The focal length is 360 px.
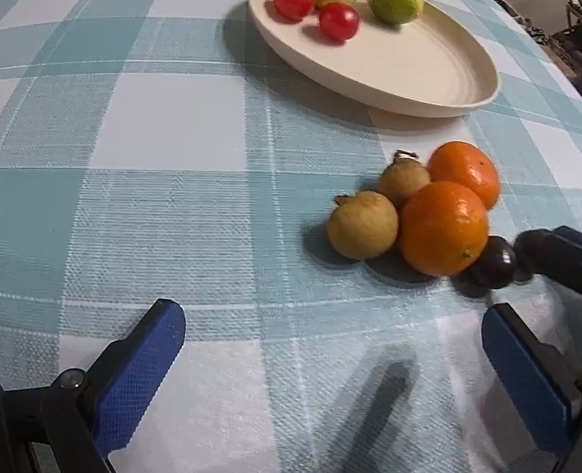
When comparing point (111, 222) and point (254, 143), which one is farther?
point (254, 143)

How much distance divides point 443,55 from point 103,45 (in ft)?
0.913

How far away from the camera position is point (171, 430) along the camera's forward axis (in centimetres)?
10.9

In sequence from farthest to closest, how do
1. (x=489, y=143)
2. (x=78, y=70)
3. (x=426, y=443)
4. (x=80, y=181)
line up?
(x=489, y=143) > (x=78, y=70) > (x=80, y=181) > (x=426, y=443)

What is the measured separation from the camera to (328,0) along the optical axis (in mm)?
244

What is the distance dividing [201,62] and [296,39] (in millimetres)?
74

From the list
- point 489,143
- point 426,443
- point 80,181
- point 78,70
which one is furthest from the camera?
point 489,143

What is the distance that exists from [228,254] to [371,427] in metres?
0.091

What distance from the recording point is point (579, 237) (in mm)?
137

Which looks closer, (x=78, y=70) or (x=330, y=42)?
(x=78, y=70)

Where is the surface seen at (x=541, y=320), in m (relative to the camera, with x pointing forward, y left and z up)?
(0.159, -0.136, -0.051)

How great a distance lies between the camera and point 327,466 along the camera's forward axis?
0.369ft

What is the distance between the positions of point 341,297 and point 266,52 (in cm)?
17.5

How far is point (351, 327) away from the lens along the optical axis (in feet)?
0.469

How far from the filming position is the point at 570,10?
3.808 ft

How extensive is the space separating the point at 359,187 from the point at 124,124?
0.130 m

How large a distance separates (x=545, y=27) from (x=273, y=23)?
2679mm

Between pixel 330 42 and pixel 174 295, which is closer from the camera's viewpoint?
pixel 174 295

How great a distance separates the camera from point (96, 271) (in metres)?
0.132

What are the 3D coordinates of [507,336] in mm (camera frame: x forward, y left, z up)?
(87, -61, -31)

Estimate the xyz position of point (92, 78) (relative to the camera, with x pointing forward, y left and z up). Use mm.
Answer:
(183, 127, 93)

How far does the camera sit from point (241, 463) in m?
0.108

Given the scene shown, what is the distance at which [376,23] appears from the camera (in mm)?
272
